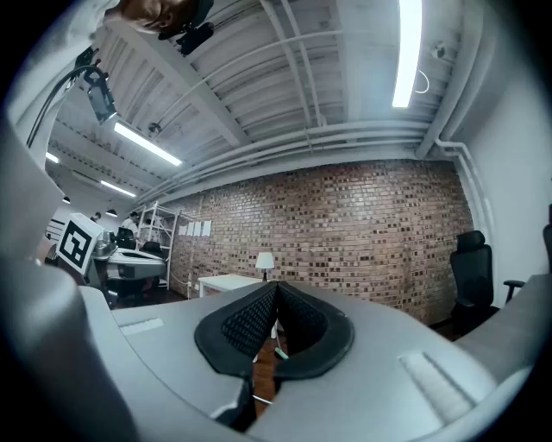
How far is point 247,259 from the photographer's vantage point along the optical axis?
71.49 inches

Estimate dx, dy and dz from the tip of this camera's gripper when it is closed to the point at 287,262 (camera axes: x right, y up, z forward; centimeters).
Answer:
(11.9, -53.6, 150.3)

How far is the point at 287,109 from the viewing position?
1.531m

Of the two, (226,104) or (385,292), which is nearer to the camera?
(385,292)

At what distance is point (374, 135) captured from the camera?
1.310 meters

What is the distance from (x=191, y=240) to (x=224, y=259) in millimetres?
1021

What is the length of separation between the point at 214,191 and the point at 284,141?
66.38 inches

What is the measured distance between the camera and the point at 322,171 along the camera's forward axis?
1.807 m

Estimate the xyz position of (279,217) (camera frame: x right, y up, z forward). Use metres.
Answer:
(0.015, -0.017, 1.828)

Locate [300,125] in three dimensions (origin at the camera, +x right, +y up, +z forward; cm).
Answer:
(33.9, 142.6, 178.4)

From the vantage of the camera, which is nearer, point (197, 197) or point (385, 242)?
point (385, 242)

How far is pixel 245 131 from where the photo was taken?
193.0 cm

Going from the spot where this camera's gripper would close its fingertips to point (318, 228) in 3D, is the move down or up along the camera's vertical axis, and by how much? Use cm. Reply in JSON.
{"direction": "down", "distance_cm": 9.3}

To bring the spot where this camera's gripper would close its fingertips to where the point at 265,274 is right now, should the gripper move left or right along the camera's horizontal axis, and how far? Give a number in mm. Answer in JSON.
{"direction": "left", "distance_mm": 149}

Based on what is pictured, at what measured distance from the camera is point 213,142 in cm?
206.5

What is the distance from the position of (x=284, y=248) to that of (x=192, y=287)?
1.973 m

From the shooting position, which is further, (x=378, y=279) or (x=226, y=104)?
(x=226, y=104)

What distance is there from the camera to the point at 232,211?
85.46 inches

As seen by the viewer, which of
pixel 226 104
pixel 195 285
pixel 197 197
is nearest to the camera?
pixel 226 104

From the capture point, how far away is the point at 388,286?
1.115 m

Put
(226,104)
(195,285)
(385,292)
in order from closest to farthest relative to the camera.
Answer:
1. (385,292)
2. (226,104)
3. (195,285)

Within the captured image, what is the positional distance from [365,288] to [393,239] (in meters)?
0.665

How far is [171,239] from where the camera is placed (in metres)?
2.584

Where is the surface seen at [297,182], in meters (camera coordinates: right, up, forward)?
(0.273, 0.510, 1.898)

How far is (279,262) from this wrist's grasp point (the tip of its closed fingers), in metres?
1.633

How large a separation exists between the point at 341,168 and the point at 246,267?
1.976m

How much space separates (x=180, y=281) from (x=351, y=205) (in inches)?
134.29
